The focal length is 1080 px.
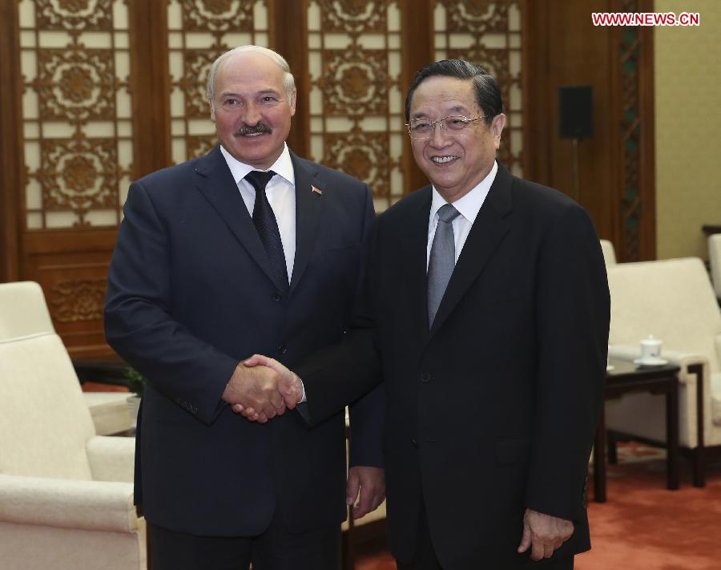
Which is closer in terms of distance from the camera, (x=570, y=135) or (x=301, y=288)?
(x=301, y=288)

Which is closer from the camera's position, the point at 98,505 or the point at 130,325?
the point at 130,325

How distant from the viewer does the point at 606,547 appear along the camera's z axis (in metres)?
3.83

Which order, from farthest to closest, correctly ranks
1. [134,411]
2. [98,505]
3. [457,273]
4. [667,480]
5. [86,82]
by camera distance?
[86,82] > [667,480] > [134,411] > [98,505] > [457,273]

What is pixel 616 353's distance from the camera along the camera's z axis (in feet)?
15.7

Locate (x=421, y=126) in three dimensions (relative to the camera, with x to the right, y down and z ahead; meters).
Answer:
(0.11, -0.28, 1.92)

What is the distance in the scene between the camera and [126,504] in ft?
8.35

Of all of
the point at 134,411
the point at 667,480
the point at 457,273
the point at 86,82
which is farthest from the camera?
the point at 86,82

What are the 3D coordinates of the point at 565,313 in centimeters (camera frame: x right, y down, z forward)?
(35, 5, 183)

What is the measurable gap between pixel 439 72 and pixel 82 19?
5750mm

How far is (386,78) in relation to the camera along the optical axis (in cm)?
778

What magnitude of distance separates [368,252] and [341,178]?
201mm

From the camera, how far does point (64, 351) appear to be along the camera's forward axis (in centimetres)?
337

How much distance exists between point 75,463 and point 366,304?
1.37 m

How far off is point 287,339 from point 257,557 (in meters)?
0.43

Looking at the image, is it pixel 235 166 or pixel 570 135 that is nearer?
pixel 235 166

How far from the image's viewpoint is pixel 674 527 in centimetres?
404

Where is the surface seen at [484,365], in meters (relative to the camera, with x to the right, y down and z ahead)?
(0.21, 0.14, 1.86)

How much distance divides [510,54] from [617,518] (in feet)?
15.4

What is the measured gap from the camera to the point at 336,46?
7.67 m

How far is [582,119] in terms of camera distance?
7.48m

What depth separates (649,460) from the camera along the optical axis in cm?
502

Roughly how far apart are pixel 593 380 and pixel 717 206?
6.36m
